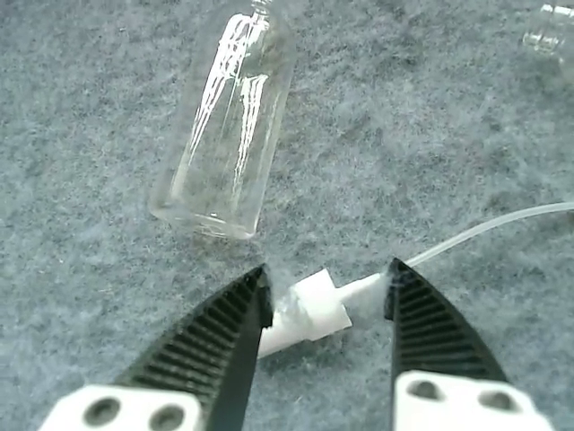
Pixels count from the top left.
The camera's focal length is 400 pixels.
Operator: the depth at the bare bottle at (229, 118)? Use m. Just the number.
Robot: 0.190
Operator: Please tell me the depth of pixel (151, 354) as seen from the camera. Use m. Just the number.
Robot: 0.091
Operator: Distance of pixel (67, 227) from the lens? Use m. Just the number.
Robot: 0.185
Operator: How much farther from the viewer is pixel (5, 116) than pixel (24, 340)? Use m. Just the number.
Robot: 0.030
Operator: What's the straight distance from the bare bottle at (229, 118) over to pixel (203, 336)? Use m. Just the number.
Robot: 0.119
